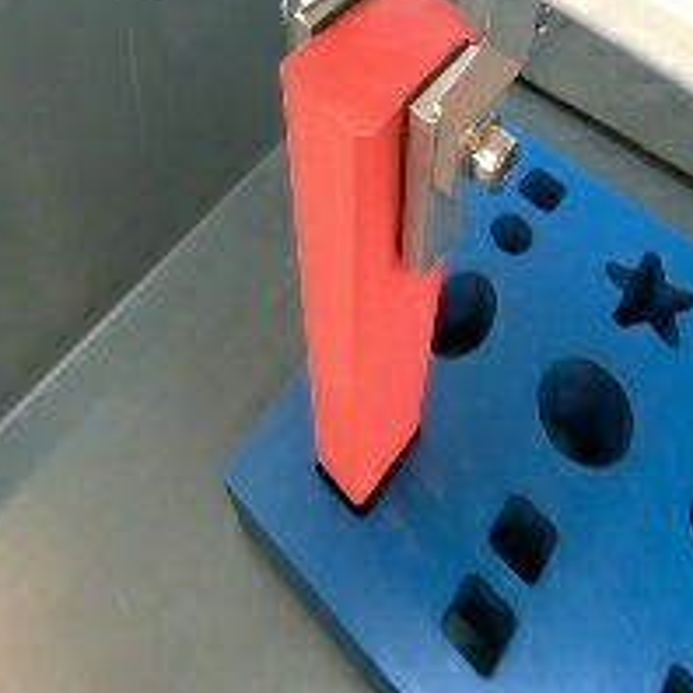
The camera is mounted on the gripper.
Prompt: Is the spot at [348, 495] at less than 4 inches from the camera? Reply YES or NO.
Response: NO.

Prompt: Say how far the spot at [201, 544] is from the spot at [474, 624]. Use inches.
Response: 5.3

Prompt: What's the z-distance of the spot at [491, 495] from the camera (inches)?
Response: 9.1

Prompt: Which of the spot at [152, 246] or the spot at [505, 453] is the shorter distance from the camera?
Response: spot at [505, 453]

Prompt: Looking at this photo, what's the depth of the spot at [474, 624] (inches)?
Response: 9.8

